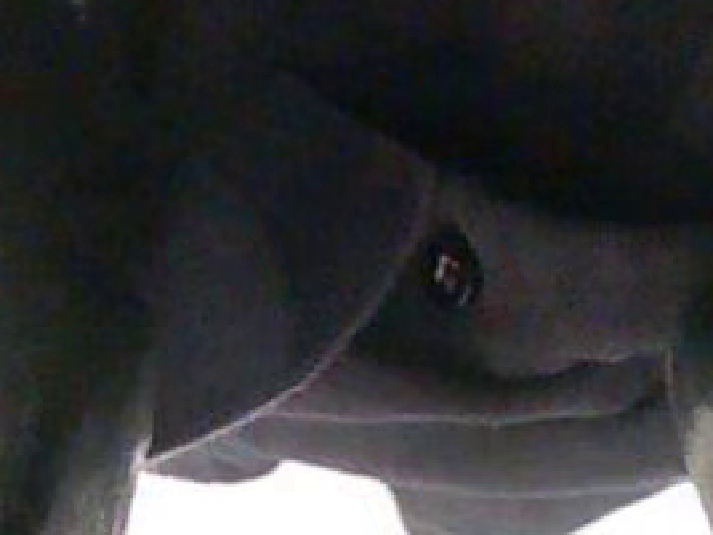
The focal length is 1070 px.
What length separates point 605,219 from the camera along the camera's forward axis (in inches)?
4.37

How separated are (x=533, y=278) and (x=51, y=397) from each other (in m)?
0.06

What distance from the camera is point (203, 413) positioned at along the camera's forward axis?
110 mm

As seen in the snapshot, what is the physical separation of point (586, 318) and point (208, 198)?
0.04m

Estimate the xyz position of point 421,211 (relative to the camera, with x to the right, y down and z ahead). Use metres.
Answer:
(0.007, -0.006, 0.113)

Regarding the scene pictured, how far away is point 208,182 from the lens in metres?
0.11

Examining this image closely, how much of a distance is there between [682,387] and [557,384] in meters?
0.03

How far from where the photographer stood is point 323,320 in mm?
112

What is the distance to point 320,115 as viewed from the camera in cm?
11.0

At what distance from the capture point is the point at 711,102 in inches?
4.01

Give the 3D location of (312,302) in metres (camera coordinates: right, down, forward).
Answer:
(-0.005, 0.004, 0.112)

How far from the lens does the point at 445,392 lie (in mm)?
121

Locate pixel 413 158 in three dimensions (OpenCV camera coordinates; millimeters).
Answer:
(6, -11, 112)

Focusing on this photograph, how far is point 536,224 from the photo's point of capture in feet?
0.37

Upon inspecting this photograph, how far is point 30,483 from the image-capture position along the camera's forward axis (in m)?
0.07
